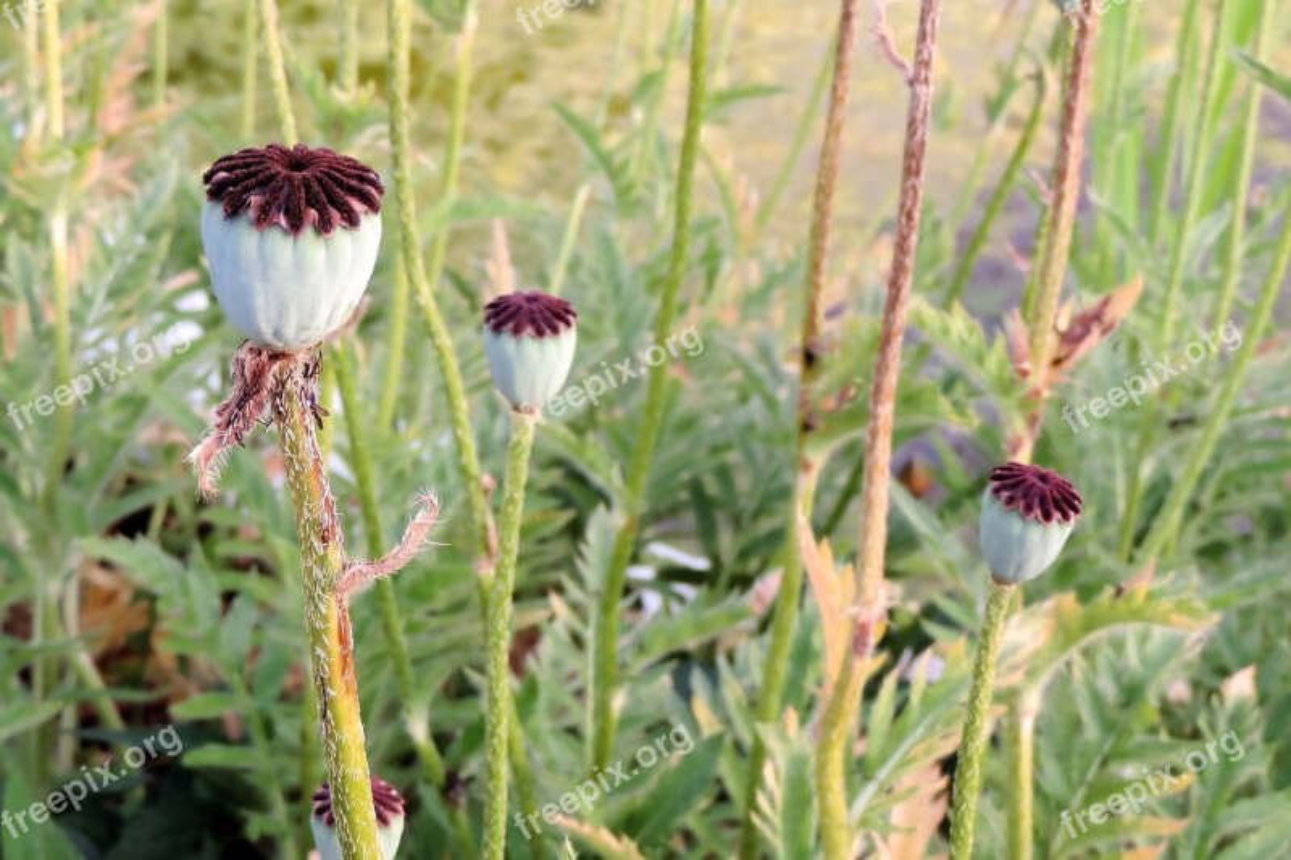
Estimate the distance that separates the poppy seed pod at (291, 241) and the curved stem at (326, 620). No need to be exact.
My estimate is 6 centimetres.
